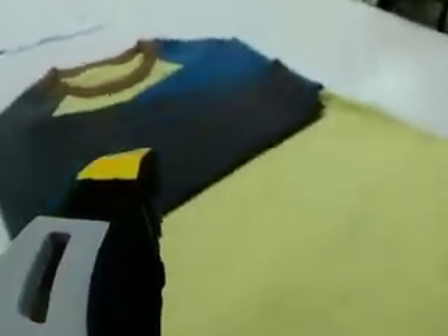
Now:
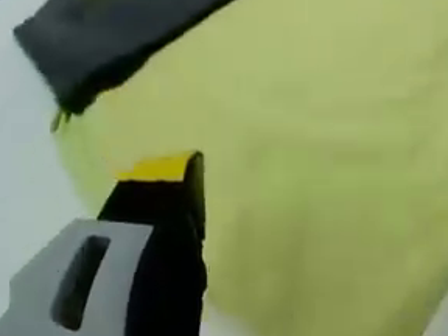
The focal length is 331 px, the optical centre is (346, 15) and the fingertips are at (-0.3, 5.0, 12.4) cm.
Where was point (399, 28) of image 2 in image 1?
[413, 237]
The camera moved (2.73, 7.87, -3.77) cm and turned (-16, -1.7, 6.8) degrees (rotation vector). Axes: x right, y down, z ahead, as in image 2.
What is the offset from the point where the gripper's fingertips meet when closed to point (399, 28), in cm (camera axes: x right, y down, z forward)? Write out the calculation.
Match in image 1: (413, 237)
Lens distortion: too large to triangulate
Depth ~ 26.4 cm
Right of the camera = (x - centre x) * depth / focal length = (399 - 346) * 26.4 / 331 = 4.2 cm
Down from the camera = (y - centre y) * depth / focal length = (28 - 15) * 26.4 / 331 = 1.0 cm
From the fingertips = (right, down, depth) - fingertips = (4.2, 1.0, 26.4) - (-0.3, 5.0, 12.4) = (4.5, -4.0, 14.0) cm
Would closing now pinch that exact spot? no
